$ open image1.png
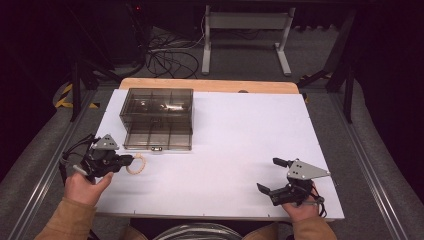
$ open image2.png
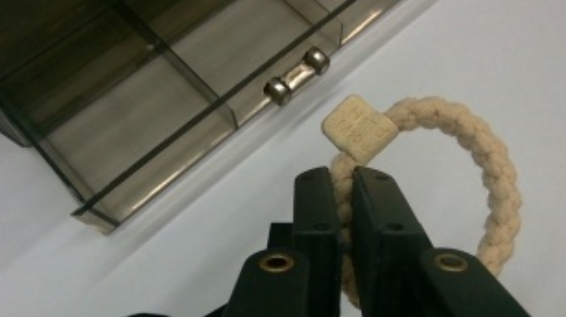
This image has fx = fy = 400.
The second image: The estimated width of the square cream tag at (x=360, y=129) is 15 millimetres.
